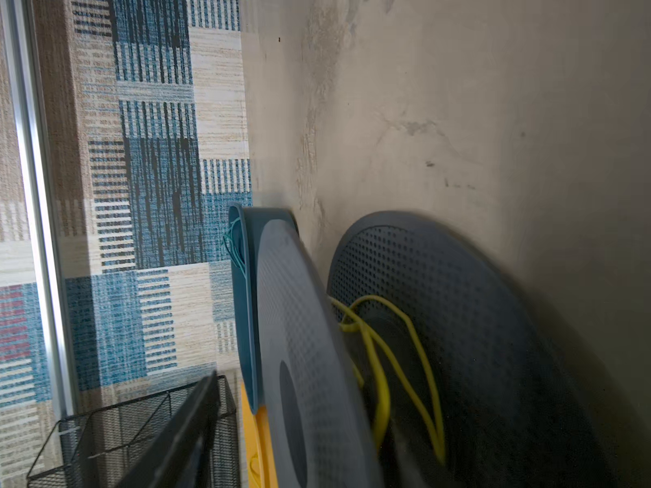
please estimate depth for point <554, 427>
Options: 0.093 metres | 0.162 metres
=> 0.093 metres
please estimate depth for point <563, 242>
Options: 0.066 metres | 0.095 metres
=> 0.095 metres
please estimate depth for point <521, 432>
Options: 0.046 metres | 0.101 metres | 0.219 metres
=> 0.101 metres
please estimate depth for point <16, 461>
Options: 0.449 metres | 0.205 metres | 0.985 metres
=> 0.449 metres
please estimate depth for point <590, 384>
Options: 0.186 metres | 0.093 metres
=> 0.093 metres
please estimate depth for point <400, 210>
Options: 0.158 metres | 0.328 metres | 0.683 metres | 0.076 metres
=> 0.158 metres
